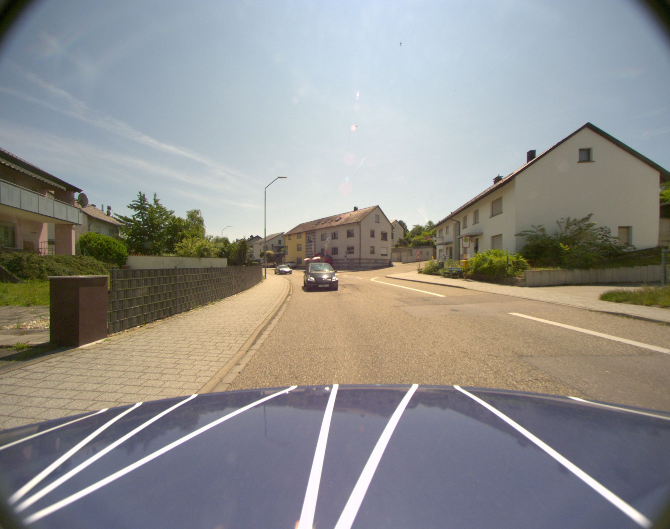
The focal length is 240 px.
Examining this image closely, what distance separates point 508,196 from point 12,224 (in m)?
31.5

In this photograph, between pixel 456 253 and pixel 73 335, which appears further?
pixel 456 253

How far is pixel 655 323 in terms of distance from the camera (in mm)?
5228

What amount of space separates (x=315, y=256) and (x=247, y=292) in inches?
1232

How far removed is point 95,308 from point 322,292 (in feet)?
31.8

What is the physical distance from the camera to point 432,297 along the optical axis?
10.5m

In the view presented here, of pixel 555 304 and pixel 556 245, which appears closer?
pixel 555 304

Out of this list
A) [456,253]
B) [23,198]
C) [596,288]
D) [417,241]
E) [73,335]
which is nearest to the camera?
[73,335]

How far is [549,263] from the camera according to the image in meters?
13.1

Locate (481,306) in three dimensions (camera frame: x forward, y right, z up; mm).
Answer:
(8096, 5015, -1372)

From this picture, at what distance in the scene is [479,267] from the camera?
49.0 feet

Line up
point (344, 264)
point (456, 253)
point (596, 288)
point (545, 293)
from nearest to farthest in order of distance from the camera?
point (545, 293), point (596, 288), point (456, 253), point (344, 264)

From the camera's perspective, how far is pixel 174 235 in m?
32.6

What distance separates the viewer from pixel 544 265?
12881 millimetres

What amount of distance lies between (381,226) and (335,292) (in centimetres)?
3102

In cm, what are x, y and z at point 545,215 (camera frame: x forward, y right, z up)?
(1516, 1345, 333)

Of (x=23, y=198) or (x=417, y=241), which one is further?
(x=417, y=241)

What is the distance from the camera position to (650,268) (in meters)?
13.0

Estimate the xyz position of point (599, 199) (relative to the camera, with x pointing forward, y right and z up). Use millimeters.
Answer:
(14924, 16677, 4284)

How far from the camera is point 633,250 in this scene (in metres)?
14.8

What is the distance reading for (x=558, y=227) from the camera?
15.1 metres

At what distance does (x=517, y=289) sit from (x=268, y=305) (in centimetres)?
1135

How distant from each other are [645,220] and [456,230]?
13.4m
